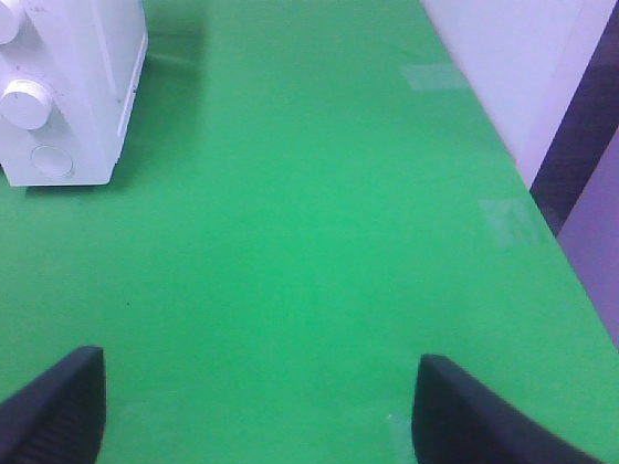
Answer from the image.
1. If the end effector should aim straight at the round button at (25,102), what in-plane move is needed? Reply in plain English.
183 millimetres left and 27 millimetres up should do it.
